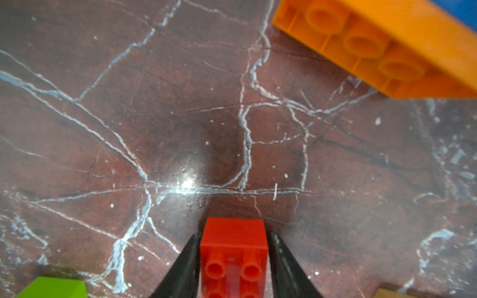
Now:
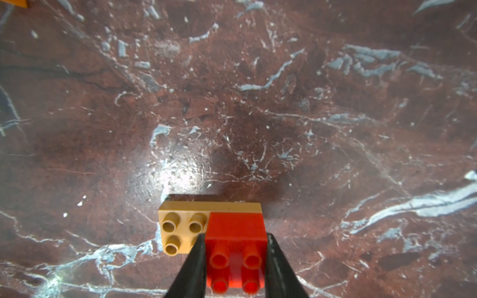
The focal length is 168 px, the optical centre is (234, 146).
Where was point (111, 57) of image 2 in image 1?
[440, 161]
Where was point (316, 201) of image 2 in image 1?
out of view
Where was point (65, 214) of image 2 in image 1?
hidden
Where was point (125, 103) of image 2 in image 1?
[424, 202]
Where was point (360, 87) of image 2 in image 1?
out of view
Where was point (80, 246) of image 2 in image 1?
out of view
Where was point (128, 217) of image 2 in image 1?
out of view
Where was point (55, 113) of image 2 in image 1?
[344, 193]
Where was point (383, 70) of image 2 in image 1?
out of view
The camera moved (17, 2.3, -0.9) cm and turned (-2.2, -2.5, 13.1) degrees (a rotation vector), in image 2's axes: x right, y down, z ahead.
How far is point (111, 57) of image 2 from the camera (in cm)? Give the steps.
Same point in image 1: (440, 161)
Lens distortion: small, but non-square pixels can throw off triangulation
Depth ~ 8.8 cm
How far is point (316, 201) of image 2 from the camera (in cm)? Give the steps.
Same point in image 1: out of view, so can't triangulate
Depth ~ 11.0 cm
